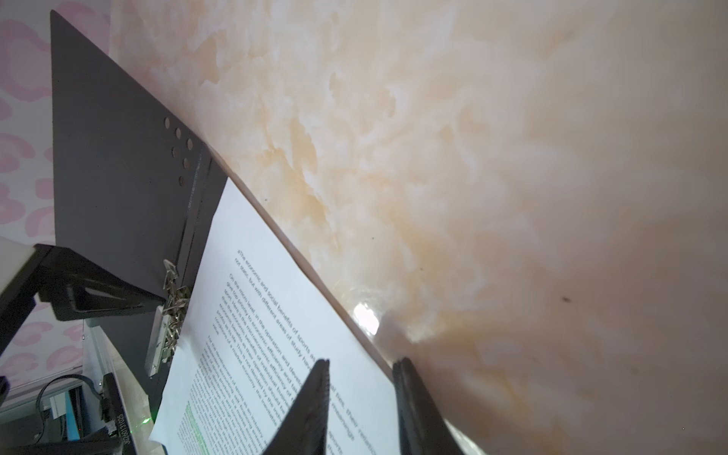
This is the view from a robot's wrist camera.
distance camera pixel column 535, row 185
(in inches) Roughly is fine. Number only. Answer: 3
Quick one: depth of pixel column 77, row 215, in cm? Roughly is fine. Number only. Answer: 28
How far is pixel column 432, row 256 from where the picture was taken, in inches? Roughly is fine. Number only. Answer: 3
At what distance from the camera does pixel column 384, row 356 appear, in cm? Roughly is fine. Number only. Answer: 10
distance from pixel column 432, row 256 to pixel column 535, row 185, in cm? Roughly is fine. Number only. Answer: 4
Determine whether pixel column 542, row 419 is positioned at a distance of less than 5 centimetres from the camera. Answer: no
